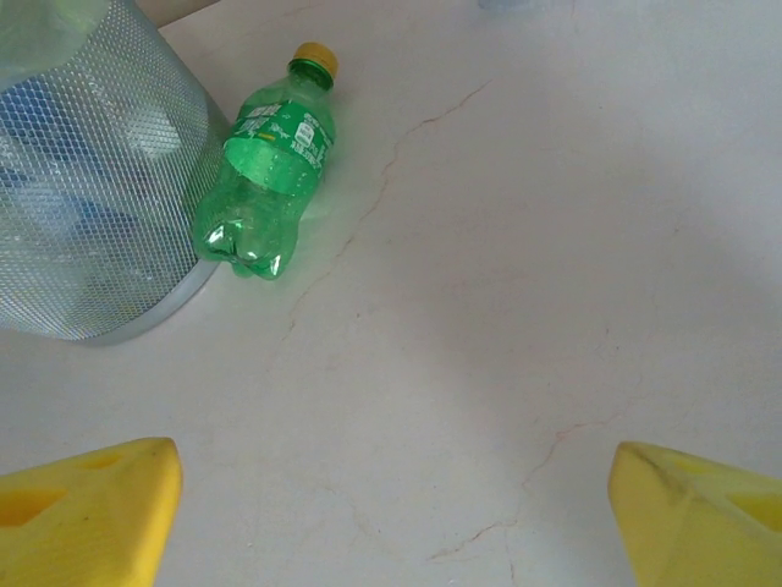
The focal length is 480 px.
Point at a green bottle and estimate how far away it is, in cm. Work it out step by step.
Pixel: (246, 225)
Opposite edges: (228, 140), (321, 175)
Apparent size = sqrt((321 - 228)**2 + (175 - 140)**2) = 99 px
True size ~ 5.9 cm
Distance from the camera = focal length * true size / apparent size = 480 * 5.9 / 99 = 28.6 cm
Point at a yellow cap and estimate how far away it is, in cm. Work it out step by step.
Pixel: (319, 54)
Opposite edges: (299, 47), (337, 67)
Apparent size = sqrt((337 - 299)**2 + (67 - 47)**2) = 43 px
True size ~ 2.8 cm
Distance from the camera = focal length * true size / apparent size = 480 * 2.8 / 43 = 31.3 cm
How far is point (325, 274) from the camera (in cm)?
30.0
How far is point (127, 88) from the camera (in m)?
0.246
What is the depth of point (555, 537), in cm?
20.8
